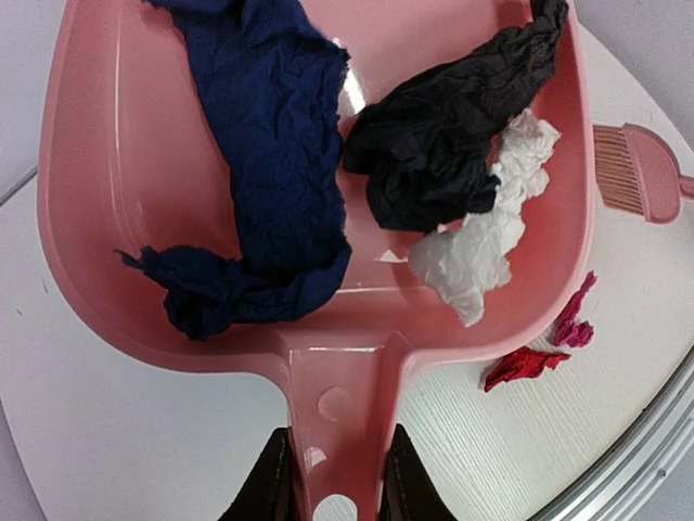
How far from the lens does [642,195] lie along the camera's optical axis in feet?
0.907

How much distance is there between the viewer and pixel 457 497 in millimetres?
296

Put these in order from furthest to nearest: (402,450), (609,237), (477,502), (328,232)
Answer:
(609,237) → (477,502) → (328,232) → (402,450)

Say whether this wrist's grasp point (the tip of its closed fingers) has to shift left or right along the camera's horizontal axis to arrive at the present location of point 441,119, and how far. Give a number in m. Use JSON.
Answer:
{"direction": "right", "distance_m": 0.027}

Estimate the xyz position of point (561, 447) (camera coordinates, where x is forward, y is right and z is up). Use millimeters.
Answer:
(301, 235, -202)

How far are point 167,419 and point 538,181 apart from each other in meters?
0.384

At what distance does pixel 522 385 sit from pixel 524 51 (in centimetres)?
33.6

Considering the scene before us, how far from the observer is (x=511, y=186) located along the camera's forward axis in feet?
0.273

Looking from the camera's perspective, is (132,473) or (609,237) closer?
(132,473)

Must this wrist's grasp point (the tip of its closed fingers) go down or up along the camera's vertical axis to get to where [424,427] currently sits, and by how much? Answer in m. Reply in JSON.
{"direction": "down", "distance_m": 0.111}

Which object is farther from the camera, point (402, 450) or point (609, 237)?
point (609, 237)

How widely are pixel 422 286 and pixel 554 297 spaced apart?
34mm

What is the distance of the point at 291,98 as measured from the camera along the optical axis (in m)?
0.088

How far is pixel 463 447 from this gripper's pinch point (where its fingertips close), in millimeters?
284

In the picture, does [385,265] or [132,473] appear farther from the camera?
[132,473]

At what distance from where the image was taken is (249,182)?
88 mm

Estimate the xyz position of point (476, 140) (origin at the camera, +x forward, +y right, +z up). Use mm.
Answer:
(85, 35, 28)

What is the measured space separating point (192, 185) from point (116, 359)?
35.7 centimetres

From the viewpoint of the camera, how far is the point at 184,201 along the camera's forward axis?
0.092 meters

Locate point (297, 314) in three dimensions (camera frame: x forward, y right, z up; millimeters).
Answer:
(85, -9, -14)

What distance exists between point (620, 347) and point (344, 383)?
421 mm

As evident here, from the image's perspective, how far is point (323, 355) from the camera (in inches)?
2.63

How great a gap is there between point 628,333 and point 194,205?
45.7 centimetres

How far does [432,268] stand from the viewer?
88 millimetres

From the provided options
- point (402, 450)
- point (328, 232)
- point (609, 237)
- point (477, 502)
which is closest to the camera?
point (402, 450)

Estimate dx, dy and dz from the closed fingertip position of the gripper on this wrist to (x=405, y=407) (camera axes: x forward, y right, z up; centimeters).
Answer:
(23.4, 6.5, -9.2)

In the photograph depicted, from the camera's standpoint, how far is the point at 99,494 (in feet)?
0.992
